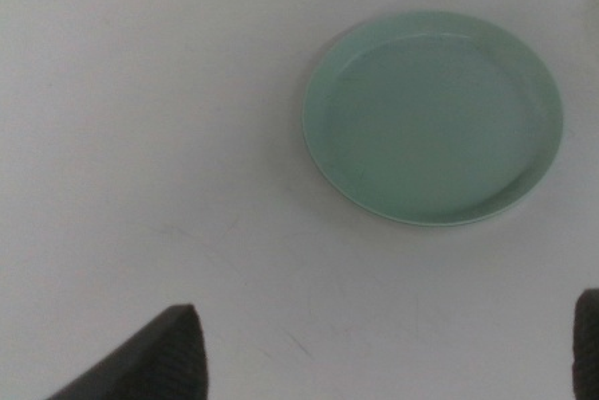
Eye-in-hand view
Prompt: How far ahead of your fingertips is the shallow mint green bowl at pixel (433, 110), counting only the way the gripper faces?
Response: ~13.9in

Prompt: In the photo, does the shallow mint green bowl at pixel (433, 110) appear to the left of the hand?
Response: Nope

